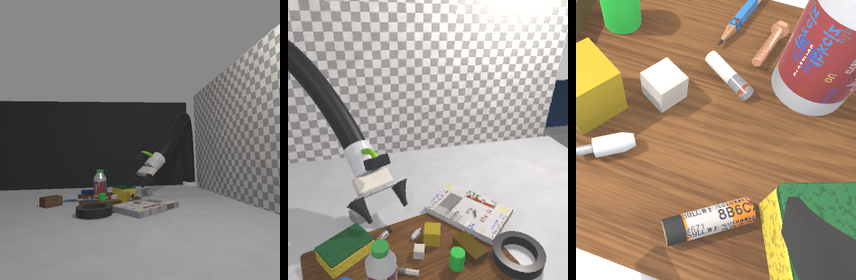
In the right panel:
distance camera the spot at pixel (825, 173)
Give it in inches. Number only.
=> 7.5
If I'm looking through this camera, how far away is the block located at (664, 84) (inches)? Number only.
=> 6.9
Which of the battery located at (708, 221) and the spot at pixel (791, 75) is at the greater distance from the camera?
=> spot at pixel (791, 75)
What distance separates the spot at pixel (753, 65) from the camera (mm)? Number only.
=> 226
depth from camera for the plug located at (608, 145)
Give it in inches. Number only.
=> 6.4
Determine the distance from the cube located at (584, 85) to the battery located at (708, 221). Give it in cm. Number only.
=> 10.1
